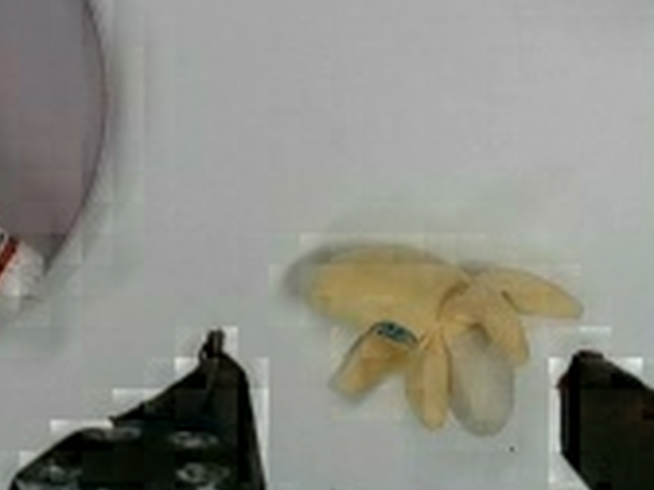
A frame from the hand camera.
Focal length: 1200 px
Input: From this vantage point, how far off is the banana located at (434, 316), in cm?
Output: That's 58.4 centimetres.
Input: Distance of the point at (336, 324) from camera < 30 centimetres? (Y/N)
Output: N
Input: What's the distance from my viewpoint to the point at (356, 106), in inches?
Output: It's about 23.0 inches away.
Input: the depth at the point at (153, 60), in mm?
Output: Looks like 571 millimetres.
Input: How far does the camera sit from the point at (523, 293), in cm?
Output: It's 59.5 centimetres away.
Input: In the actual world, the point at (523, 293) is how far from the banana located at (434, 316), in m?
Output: Straight line: 0.046 metres.
